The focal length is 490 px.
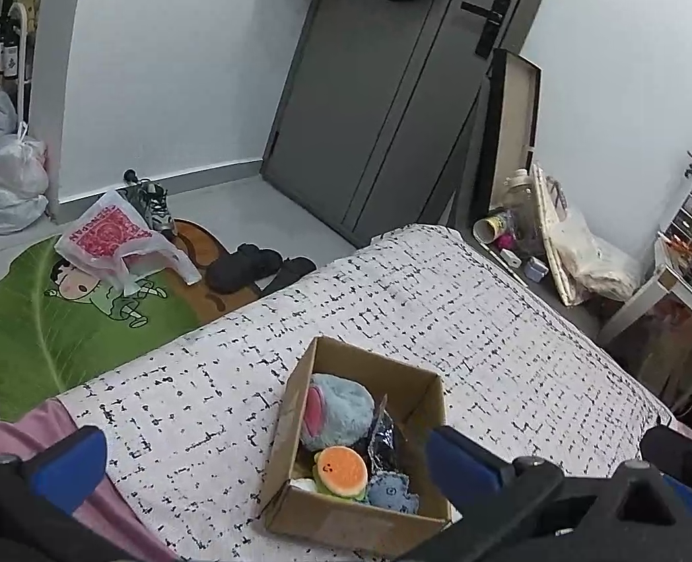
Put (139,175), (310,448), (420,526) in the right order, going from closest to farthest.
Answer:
(420,526) → (310,448) → (139,175)

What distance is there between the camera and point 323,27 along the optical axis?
5.307 ft

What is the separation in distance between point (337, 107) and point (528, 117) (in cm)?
70.3

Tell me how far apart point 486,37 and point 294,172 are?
91.4 centimetres

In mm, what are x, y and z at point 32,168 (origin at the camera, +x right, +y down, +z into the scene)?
(-859, -334, 1147)

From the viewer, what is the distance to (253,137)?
6.013 ft

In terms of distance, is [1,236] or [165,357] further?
[1,236]

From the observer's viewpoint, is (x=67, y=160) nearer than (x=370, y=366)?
No

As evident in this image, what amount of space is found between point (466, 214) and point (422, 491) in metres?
0.823

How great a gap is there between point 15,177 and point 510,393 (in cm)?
131.5

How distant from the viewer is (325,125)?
1.754 meters

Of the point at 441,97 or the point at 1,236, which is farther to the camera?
the point at 441,97

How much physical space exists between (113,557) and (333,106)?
1.781 m

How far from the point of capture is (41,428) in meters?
0.394

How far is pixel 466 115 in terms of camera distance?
56.86 inches

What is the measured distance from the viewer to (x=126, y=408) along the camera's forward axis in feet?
1.486

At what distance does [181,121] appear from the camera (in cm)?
149.2

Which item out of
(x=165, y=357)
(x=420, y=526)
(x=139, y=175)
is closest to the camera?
(x=420, y=526)

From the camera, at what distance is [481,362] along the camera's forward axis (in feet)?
2.424

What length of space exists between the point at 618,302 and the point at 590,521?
121.4 centimetres

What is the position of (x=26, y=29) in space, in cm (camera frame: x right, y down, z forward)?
(-89.6, -77.0, 108.3)

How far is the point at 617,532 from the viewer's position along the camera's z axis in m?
0.064

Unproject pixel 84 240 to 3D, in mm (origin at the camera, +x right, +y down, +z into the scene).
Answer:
(-680, -115, 1164)
